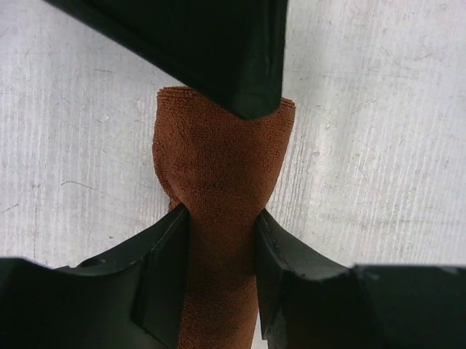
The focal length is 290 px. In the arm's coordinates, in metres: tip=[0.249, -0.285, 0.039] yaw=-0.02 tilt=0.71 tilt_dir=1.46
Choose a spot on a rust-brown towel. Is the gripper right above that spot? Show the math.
Rust-brown towel: pixel (217, 160)
Going straight down, the gripper lands at: (221, 210)
Gap right in the picture ~ -0.003 m
Gap up in the picture ~ 0.029 m
Picture right, in the arm's axes = (cos(yaw), sin(yaw)) = (cos(-0.02), sin(-0.02)) = (1.000, -0.020)
Picture up, in the arm's axes = (-sin(yaw), cos(yaw)) = (0.020, 1.000)
Move = gap right * picture right + gap up * picture up = -0.003 * (1.000, -0.020) + 0.029 * (0.020, 1.000) = (-0.002, 0.029) m
New position = tip + move = (0.249, -0.285) + (-0.002, 0.029) = (0.247, -0.256) m
Distance to move = sqrt((-0.002)**2 + 0.029**2) = 0.029 m
Lined up (within 0.02 m)? 0.029 >= 0.02, so no
